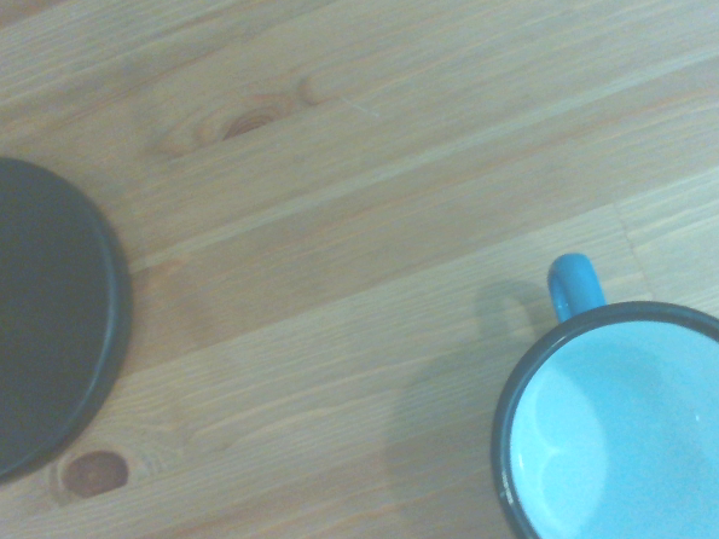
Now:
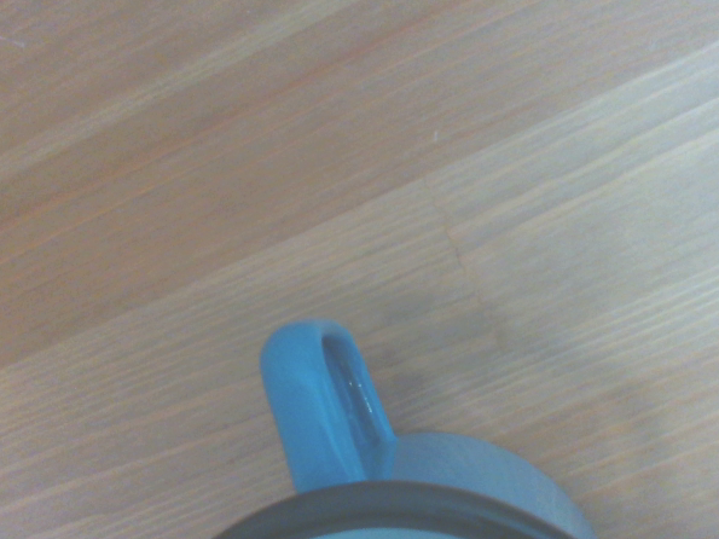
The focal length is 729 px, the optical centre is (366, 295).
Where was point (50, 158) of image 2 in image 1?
[382, 178]
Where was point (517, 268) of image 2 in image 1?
[667, 258]
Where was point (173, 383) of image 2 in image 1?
[448, 313]
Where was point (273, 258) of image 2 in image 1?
[516, 243]
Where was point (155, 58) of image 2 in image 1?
[451, 127]
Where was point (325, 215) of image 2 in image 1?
[550, 220]
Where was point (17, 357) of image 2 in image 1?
[351, 291]
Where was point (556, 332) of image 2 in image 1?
[690, 296]
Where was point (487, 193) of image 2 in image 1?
[650, 214]
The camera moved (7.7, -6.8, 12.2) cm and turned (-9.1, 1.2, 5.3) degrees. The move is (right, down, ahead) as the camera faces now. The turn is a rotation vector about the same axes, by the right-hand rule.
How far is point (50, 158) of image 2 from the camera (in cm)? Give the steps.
Same point in image 1: (382, 178)
Lens distortion: small
With the camera's turn undone = (382, 178) rotated by (9.1, -1.2, -5.3) degrees = (350, 55)
Shift in x = 350 − 50 = 300 px
Pixels from centre = 350 − 366 = -16 px
Depth = (focal length × move right − pixels from centre × move ahead) / shift = (729 × 7.7 − (-16) × 12.2) / 300 = (5613.3 − (-195.2)) / 300 = 5808.5 / 300 = 19.4 cm
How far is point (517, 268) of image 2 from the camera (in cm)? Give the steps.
Same point in image 1: (667, 258)
Lens distortion: small
With the camera's turn undone = (667, 258) rotated by (9.1, -1.2, -5.3) degrees = (646, 113)
Shift in y = 113 − 268 = -155 px
Pixels from centre = 113 − 295 = -182 px
Depth = (focal length × move down − pixels from centre × move ahead) / shift = (729 × (-6.8) − (-182) × 12.2) / (-155) = (-4957.2 − (-2220.4)) / (-155) = -2736.8 / (-155) = 17.7 cm
